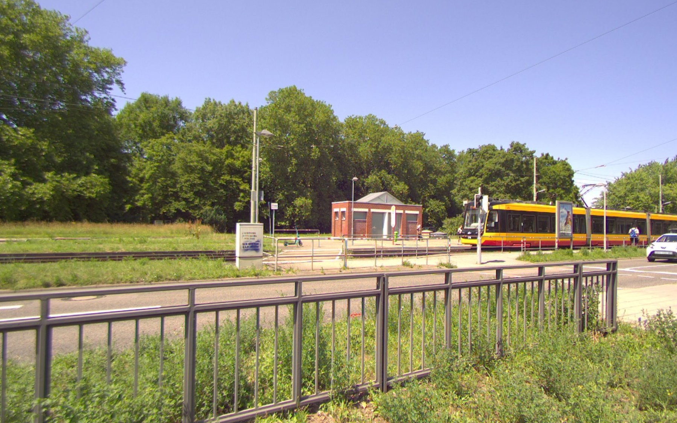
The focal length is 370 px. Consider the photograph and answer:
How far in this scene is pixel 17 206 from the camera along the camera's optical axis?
3361 centimetres

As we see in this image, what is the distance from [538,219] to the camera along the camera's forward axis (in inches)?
1252

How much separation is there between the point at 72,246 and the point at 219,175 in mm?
34734

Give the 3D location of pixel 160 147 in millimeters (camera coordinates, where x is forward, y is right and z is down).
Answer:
(56656, -26927, -9269)

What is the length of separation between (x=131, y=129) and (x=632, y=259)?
6927cm

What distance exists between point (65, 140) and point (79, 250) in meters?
29.3

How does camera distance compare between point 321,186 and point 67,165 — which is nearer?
point 67,165

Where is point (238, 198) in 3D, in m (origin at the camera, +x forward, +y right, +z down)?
(51.57, -13.85, -1.67)

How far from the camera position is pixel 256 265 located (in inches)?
447

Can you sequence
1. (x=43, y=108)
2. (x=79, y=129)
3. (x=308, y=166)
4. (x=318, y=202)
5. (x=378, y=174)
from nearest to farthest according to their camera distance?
(x=43, y=108), (x=79, y=129), (x=308, y=166), (x=318, y=202), (x=378, y=174)

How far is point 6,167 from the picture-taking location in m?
31.7

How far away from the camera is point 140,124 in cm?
6078

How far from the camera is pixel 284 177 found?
183 ft

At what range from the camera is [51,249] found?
15.8 meters

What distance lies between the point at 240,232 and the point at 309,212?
45.8 m

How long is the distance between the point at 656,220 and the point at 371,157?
42147 millimetres

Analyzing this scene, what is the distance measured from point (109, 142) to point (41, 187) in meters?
11.3

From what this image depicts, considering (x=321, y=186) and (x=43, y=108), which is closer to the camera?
(x=43, y=108)

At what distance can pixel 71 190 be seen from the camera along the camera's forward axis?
3570 cm

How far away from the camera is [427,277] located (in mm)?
11234

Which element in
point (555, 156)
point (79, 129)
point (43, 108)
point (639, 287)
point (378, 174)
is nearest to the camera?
point (639, 287)

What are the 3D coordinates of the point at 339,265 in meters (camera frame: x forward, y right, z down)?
(12.74, 0.04, 1.79)

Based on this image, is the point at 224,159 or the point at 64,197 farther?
the point at 224,159
